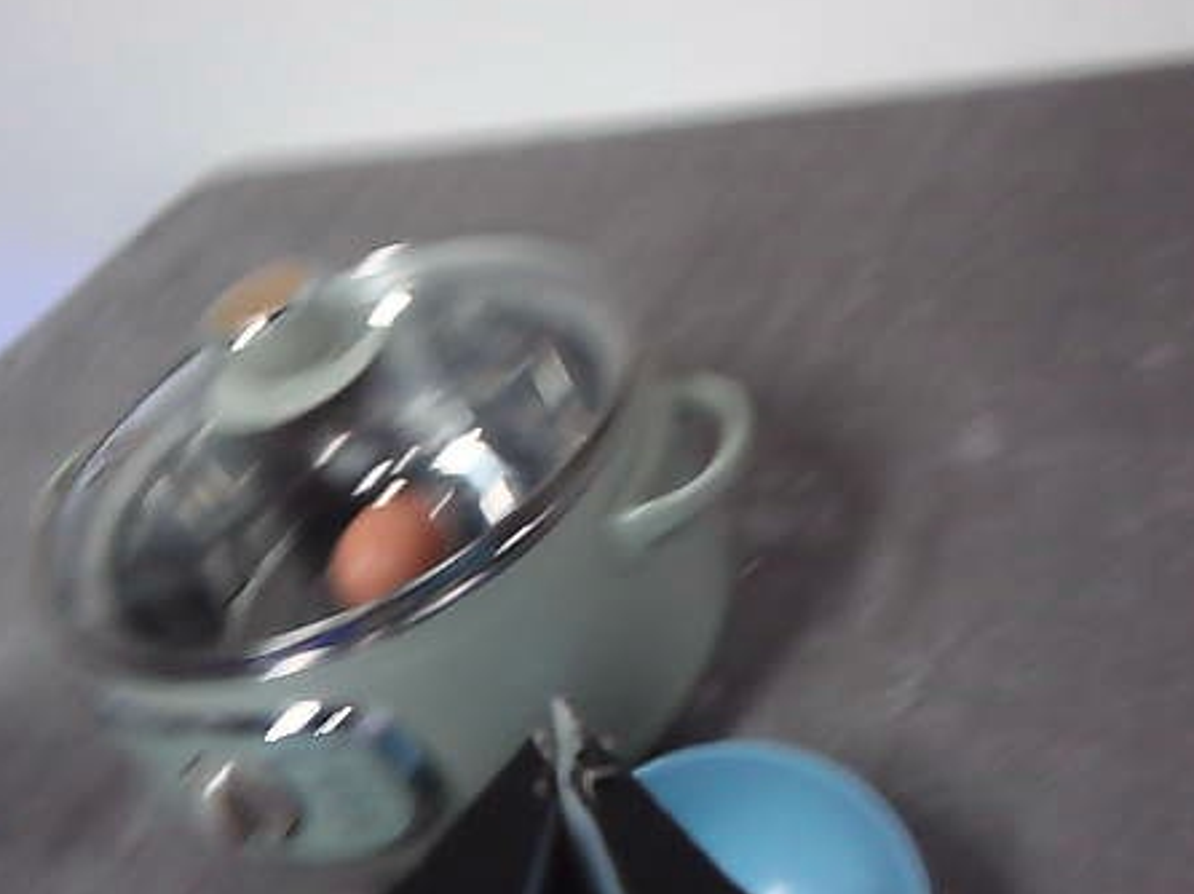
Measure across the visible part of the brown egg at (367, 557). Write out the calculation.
Real span ≈ 4.8 cm
Endpoints: (330, 581), (432, 516)
Span in the image = √((432 - 330)² + (581 - 516)²) = 121 px
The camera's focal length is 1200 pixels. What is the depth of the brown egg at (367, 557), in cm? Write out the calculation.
Depth = focal length × real span / span in the image = 1200 × 4.8 / 121 = 47.6 cm
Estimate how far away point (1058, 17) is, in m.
0.705
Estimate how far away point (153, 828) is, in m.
0.524
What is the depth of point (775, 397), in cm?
59.2
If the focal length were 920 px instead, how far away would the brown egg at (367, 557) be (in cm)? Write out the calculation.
Depth = focal length × real span / span in the image = 920 × 4.8 / 121 = 36.5 cm
